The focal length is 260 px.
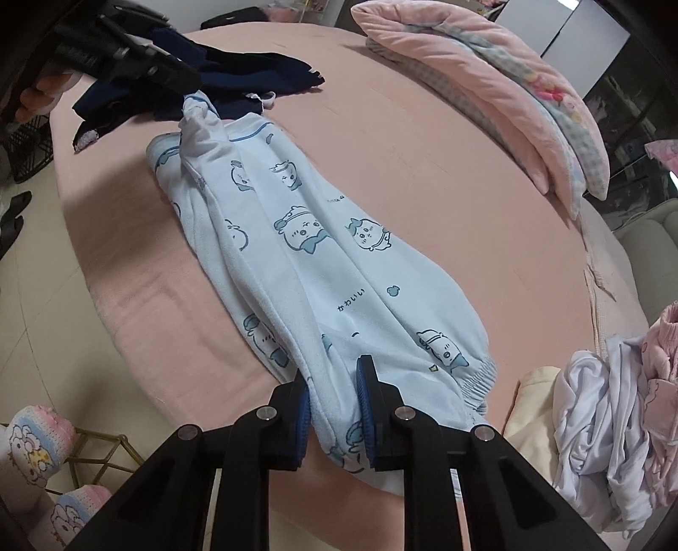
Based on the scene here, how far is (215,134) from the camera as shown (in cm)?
17.2

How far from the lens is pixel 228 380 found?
145 millimetres

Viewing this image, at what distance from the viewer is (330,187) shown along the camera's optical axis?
224 mm

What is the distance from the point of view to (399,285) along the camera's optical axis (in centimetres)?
17.9

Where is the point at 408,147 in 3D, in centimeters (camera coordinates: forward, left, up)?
(33.7, -10.4, 22.1)

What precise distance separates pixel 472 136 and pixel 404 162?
13.97 inches

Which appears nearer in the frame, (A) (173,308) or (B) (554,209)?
(A) (173,308)

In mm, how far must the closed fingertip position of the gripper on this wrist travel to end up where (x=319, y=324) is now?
38

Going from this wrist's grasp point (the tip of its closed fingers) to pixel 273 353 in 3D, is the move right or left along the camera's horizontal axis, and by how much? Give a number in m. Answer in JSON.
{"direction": "left", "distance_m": 0.041}

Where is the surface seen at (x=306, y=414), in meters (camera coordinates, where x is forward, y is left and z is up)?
(0.092, 0.012, -0.046)

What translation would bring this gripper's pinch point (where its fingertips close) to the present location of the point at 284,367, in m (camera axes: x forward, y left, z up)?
(0.022, 0.034, -0.007)

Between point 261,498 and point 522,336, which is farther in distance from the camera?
point 522,336

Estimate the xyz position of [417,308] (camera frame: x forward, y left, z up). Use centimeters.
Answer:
(17.0, -5.3, -0.9)

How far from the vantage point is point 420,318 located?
0.166 meters

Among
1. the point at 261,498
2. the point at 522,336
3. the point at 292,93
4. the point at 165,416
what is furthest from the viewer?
the point at 292,93

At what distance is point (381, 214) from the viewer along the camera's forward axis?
0.249 metres

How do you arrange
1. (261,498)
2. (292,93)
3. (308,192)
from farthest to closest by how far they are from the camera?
(292,93)
(308,192)
(261,498)

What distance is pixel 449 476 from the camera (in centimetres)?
5.1

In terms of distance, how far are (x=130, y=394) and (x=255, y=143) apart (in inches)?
9.72

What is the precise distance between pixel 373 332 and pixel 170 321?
133mm

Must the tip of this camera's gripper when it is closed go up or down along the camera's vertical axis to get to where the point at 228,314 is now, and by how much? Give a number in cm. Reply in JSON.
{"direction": "up", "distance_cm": 2.4}

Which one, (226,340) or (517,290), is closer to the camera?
(226,340)

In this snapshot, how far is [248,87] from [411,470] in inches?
16.37

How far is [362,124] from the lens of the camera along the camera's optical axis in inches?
12.92

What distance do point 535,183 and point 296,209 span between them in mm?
693

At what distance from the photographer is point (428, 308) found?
0.558 feet

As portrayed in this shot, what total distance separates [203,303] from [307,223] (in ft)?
0.300
